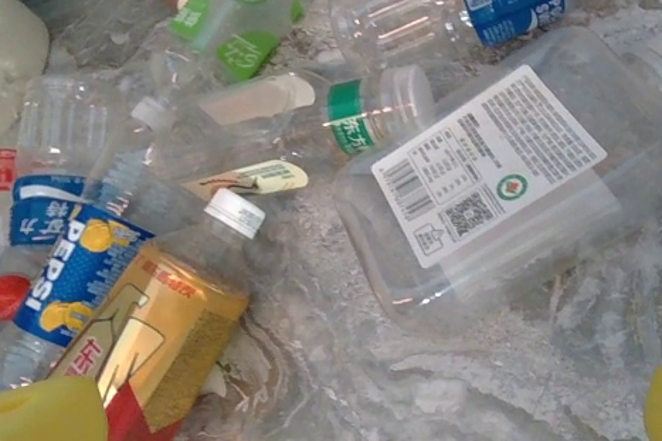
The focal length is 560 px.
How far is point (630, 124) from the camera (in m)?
0.211
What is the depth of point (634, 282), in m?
0.235
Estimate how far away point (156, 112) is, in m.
0.365
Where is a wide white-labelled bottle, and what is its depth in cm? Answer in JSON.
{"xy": [608, 109], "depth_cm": 21.8}
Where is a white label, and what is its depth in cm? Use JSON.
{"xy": [511, 146], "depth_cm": 23.2}
